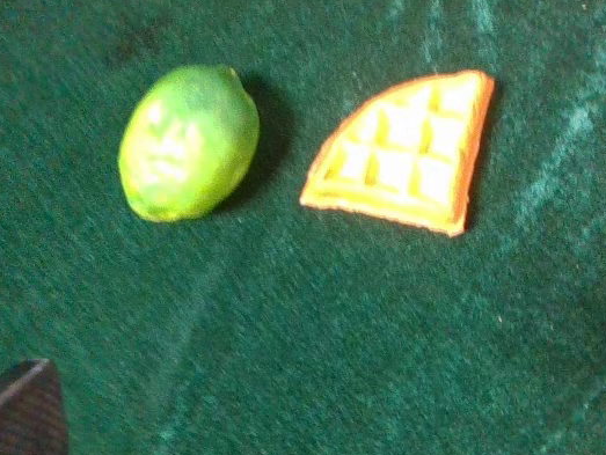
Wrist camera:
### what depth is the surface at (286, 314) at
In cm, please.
The surface at (286, 314) sits about 38.6 centimetres away.

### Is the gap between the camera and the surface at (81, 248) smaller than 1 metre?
yes

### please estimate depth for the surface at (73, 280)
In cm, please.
It's 40.8 centimetres away.

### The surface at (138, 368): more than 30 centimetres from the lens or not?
yes

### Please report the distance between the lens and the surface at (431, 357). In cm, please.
Its depth is about 37.2 centimetres.

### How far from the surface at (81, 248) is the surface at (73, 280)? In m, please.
About 0.019 metres, straight-line.

